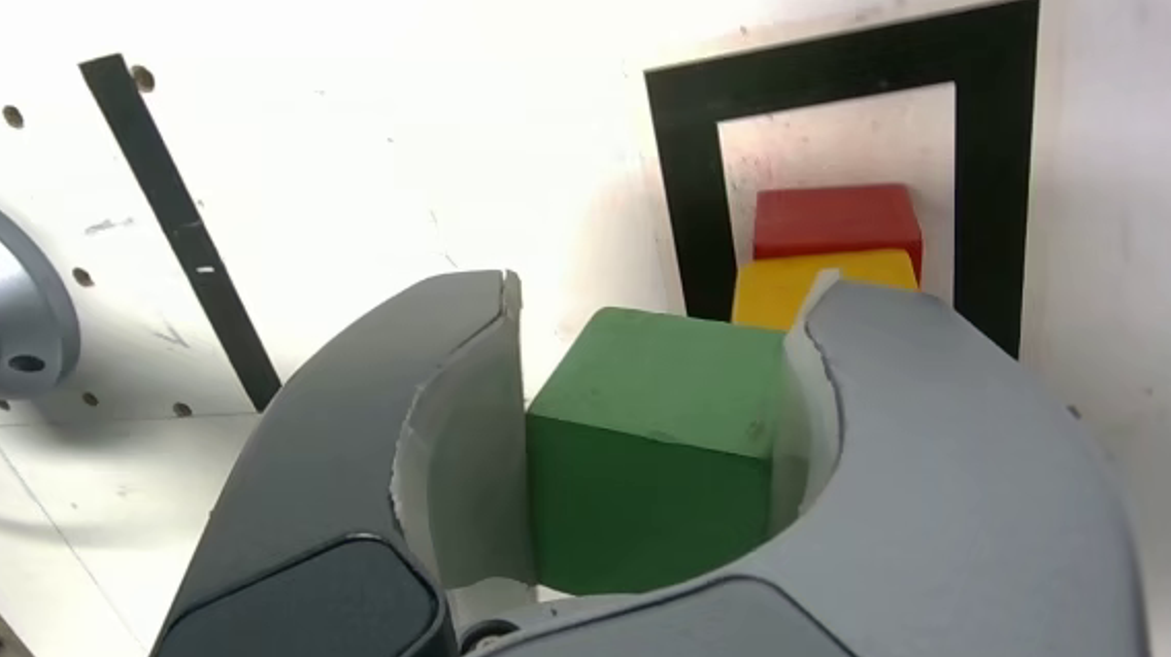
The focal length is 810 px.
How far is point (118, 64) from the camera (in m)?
0.272
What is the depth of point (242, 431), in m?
0.356
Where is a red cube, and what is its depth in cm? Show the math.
Position in the image: (829, 219)
Edge pixels: (755, 221), (919, 233)
Size in the image = sqrt((919 - 755)**2 + (233 - 221)**2) = 164 px
True size ~ 4.1 cm
Depth = focal length * true size / size in the image = 810 * 4.1 / 164 = 20.2 cm
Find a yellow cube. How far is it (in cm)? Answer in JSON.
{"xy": [770, 287], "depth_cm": 19.5}
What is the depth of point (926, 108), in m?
0.213
